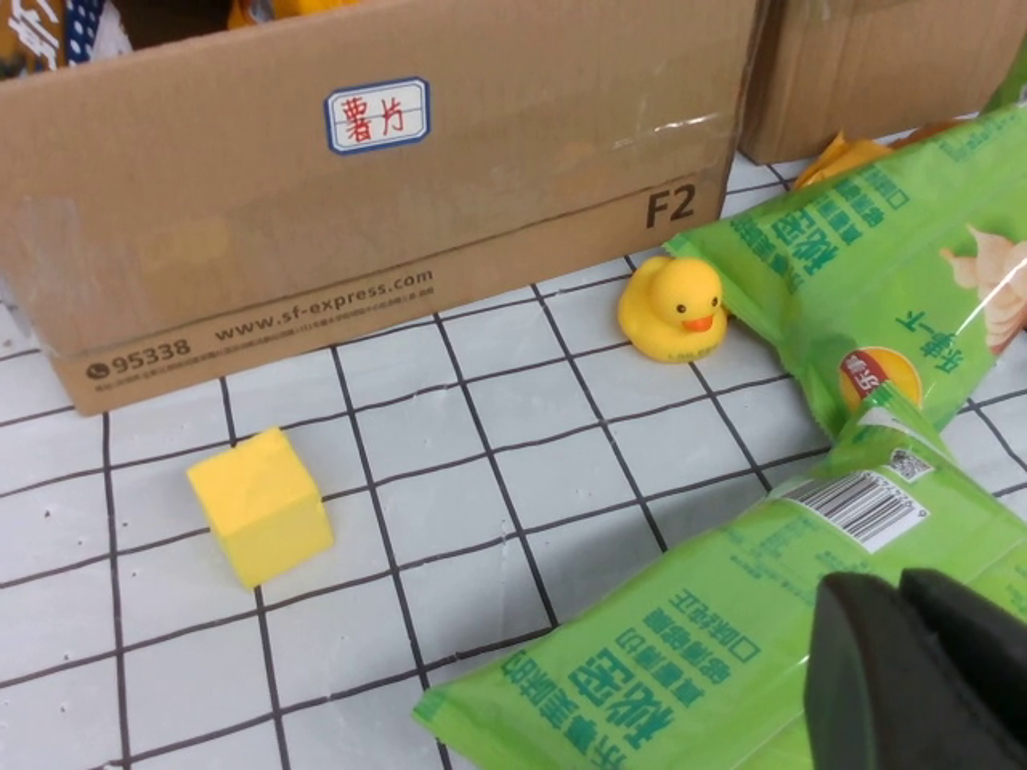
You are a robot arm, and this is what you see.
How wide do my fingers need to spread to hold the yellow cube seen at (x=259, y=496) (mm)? 37
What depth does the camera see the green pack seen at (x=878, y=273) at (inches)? 14.3
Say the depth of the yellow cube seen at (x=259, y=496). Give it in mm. 333
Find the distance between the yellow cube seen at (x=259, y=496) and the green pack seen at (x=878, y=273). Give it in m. 0.238
